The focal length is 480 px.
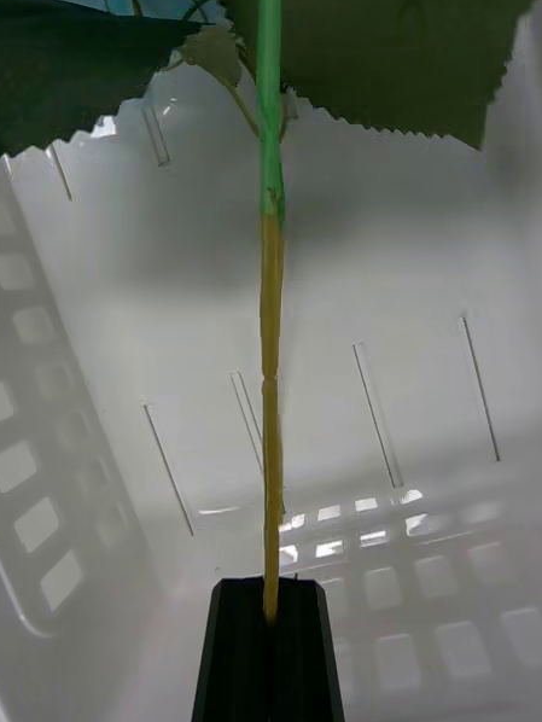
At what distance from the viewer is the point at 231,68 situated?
0.657ft

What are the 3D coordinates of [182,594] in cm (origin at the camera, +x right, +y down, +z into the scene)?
(-4.6, 12.3, 24.9)

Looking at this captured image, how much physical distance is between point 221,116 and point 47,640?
0.732 feet

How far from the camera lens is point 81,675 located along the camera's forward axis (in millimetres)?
185

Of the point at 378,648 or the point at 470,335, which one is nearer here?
the point at 378,648

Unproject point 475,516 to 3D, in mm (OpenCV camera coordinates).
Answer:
(99, 75, 228)

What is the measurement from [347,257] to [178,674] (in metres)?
0.199

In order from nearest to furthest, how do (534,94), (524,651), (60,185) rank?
(524,651), (534,94), (60,185)

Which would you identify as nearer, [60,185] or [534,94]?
[534,94]

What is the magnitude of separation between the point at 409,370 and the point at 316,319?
0.161 ft

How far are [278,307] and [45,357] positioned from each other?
0.108 metres

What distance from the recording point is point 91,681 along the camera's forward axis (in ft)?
0.620

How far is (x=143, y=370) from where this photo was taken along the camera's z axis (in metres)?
0.232

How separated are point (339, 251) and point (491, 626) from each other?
0.539ft

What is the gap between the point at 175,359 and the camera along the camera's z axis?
230 millimetres

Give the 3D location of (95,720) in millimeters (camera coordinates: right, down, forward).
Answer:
(-69, 141, 185)

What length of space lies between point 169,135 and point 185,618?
234 mm

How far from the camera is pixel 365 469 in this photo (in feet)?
0.757

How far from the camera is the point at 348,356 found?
22.2 cm

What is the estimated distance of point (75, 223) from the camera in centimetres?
22.2

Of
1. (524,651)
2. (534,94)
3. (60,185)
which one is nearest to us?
(524,651)

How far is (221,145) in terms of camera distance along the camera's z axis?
0.210m
